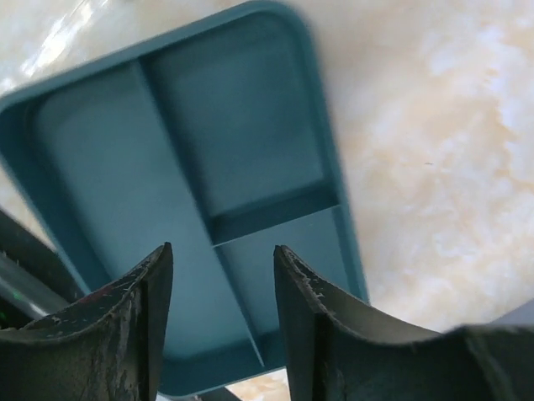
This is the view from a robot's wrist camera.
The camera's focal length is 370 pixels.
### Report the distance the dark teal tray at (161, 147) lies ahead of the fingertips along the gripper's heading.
0.073 m

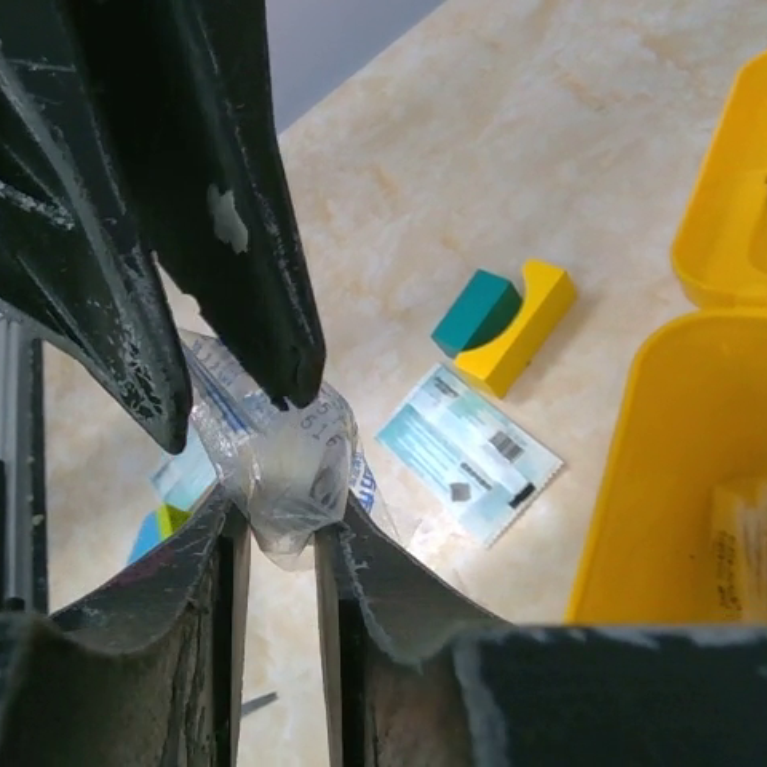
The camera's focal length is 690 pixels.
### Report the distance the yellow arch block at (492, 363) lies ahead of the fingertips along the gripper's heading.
0.170 m

